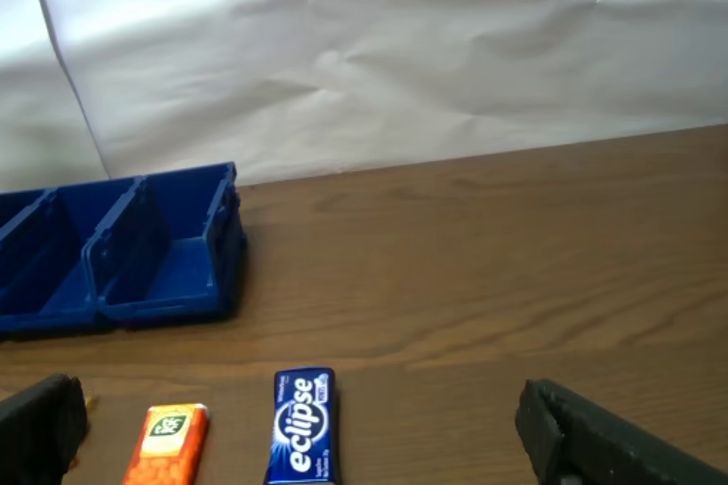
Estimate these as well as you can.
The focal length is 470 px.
Taken left-right from the claw, the blue tray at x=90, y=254 is located 171 mm left.
Distance from the claw tips to the blue pack at x=303, y=462 is estimated at 164 mm.
The orange box at x=170, y=445 is positioned to the gripper's left.
The remaining forward travel before the fingers are even with the blue tray is 235 mm.
The remaining forward travel before the fingers are even with the orange box at x=170, y=445 is 105 mm.
